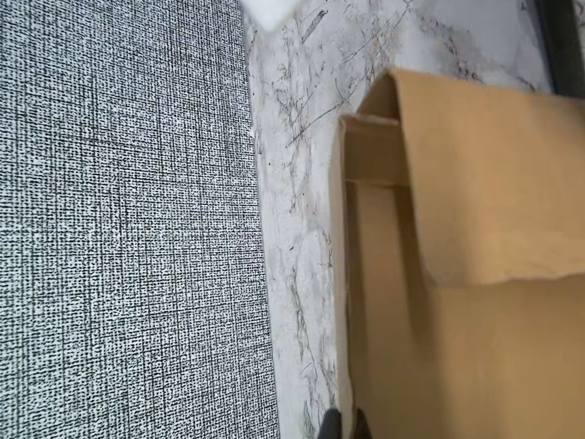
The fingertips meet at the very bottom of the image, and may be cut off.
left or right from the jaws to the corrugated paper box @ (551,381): Right.
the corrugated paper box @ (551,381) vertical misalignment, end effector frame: Down by 4.0 cm.
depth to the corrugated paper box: 15.9 cm.
